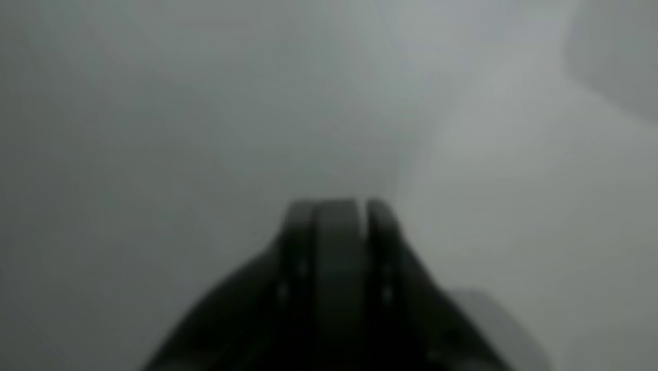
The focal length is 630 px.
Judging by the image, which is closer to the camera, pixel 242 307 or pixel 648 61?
pixel 242 307

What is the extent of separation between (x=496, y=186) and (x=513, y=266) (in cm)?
2.0

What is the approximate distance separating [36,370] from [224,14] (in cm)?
12.5

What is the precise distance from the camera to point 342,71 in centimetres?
17.1

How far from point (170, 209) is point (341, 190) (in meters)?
0.053

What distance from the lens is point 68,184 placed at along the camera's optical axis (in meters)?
0.197

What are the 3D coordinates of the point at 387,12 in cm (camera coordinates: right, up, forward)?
(1.5, 4.3, 16.8)

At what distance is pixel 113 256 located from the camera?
191mm

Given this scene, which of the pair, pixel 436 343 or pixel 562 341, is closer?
pixel 436 343

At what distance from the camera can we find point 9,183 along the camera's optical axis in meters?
0.203

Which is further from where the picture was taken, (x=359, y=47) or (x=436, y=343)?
(x=359, y=47)

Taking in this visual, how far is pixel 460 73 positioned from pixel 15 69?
13.7 centimetres

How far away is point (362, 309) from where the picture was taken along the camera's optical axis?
0.312ft

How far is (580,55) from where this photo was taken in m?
0.153

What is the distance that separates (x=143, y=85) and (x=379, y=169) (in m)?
0.075

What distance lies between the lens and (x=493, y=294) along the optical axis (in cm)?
15.6

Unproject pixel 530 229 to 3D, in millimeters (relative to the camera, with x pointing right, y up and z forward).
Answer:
(49, -11, 154)

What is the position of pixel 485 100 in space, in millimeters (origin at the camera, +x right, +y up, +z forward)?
(38, 20, 159)

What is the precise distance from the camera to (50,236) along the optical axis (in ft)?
0.649

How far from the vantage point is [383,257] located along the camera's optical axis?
10.1 centimetres

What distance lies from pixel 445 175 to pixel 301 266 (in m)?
0.072
